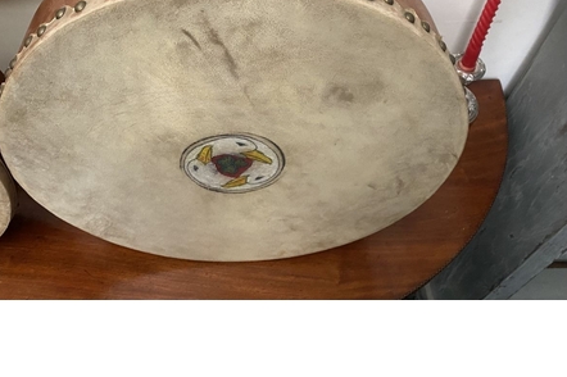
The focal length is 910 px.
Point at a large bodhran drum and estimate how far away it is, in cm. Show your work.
Position in the image: (232, 94)
Edge pixels: (1, 98), (463, 94)
Size in pixels = sqrt((463 - 1)^2 + (98 - 94)^2) = 462 px
Real size: about 46.7 cm
Distance from the camera = focal length * real size / size in pixels = 910 * 46.7 / 462 = 92.0 cm
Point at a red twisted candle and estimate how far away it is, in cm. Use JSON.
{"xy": [493, 1], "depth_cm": 105.9}
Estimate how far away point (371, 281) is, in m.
1.155
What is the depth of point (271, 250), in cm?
116.2
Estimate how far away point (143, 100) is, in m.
0.919
